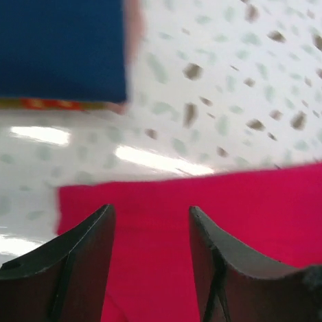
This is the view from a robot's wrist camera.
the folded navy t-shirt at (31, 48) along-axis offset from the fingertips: 3 in
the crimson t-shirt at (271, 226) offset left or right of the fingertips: right 5 in
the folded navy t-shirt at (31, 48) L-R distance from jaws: left 3 in
